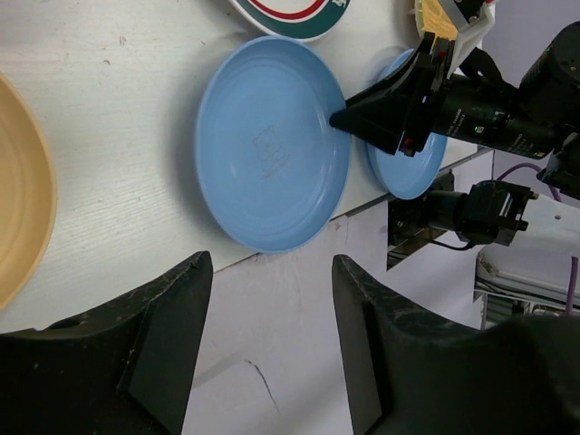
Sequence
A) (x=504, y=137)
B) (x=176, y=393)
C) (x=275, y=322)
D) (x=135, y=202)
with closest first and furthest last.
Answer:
(x=176, y=393), (x=135, y=202), (x=504, y=137), (x=275, y=322)

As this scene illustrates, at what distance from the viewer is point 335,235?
0.45 metres

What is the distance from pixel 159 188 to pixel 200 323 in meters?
0.18

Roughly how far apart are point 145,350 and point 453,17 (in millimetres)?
320

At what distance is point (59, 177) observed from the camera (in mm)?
242

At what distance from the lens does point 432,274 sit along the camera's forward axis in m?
0.68

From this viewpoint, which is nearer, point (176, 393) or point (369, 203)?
point (176, 393)

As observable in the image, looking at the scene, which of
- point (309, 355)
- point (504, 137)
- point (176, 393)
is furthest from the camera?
point (309, 355)

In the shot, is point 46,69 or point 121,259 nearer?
point 46,69

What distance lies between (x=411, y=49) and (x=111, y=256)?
43.2 centimetres

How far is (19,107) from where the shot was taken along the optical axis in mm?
203

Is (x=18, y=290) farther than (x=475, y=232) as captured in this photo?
No

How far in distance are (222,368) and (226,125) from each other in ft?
0.81

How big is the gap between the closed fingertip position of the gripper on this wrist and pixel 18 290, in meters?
0.17

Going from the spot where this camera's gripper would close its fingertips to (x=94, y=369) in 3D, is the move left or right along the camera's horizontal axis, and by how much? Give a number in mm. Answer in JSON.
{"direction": "left", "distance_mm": 27}

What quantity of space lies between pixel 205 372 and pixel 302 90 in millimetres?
306

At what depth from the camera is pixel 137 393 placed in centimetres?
7.7

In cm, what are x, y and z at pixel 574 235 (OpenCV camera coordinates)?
(36.1, 1.8, 43.6)

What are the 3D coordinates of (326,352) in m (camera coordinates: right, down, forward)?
(0.060, 0.182, 0.489)

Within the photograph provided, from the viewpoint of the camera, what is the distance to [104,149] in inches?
10.20

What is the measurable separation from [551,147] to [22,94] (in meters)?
0.41

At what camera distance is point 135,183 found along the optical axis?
27.8cm

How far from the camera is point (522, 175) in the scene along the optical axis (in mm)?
727

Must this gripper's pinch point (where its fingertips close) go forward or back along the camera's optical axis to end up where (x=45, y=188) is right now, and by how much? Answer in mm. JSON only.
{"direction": "forward", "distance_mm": 70}

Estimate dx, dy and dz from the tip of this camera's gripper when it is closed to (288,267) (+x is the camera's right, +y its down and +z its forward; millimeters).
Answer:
(12, 37, 260)

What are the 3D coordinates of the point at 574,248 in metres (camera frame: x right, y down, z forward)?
(0.364, 0.035, 0.440)

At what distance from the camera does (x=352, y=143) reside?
1.467ft
